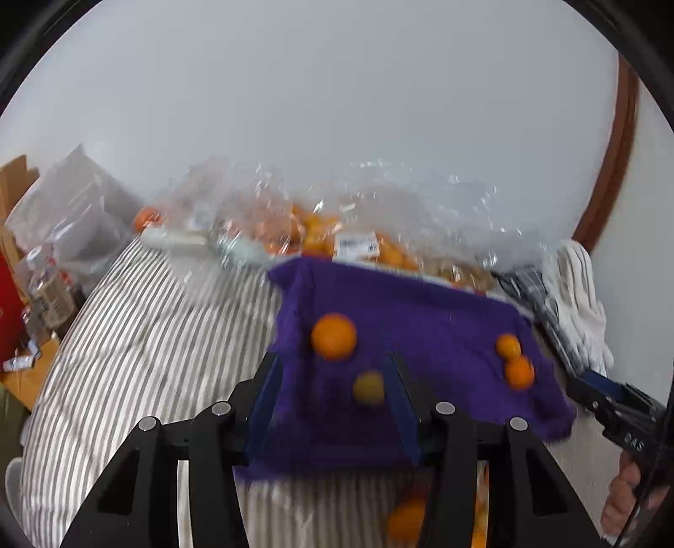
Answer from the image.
From the small yellowish fruit at (369, 387) to the purple towel at (421, 321) it is 139 mm.
The estimated depth of the spot at (333, 447) from the camera is 139 mm.
The actual distance between the spot at (315, 493) and the spot at (178, 218) is close to 309 mm.
The straight-line distance between the spot at (333, 447) and the spot at (233, 251) is 221 mm.
The direct distance between the spot at (398, 288) and the spot at (280, 192) works out to 187 mm.
The distance from the camera to the spot at (178, 218) minus the distance to the small yellowish fruit at (369, 387) comes out to 71 mm.
The camera sees the spot at (233, 251) at a depth of 270 mm.
